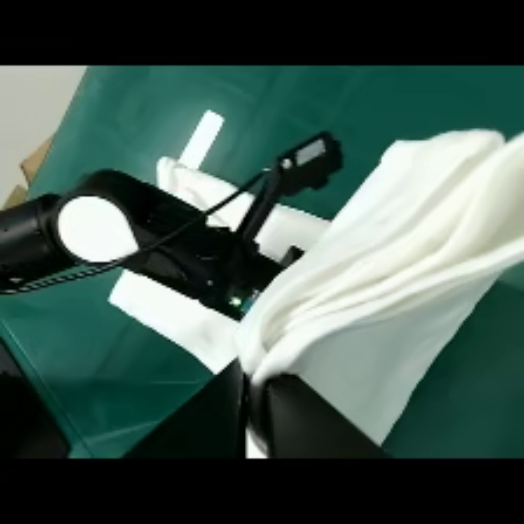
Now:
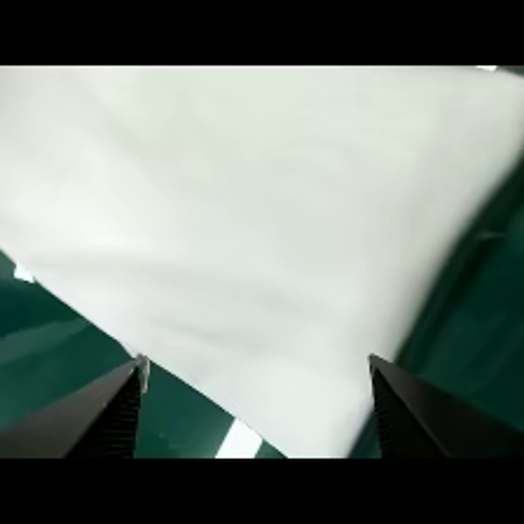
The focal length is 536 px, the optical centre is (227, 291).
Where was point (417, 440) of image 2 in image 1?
on the gripper
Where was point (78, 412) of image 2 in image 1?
on the gripper
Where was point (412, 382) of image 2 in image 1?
on the gripper
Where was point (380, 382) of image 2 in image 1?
on the gripper
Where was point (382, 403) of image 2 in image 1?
on the gripper
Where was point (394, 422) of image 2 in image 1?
on the gripper
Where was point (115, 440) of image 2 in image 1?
on the gripper
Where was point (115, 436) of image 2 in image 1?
on the gripper
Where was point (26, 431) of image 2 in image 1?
on the gripper
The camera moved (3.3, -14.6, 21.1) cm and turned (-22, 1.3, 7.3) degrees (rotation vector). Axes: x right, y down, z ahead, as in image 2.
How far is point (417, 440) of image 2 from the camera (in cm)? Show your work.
Match in image 1: it moves with the camera, so can't triangulate
Depth ≈ 12.8 cm
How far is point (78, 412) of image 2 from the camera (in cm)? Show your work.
Match in image 1: it moves with the camera, so can't triangulate
Depth ≈ 12.6 cm
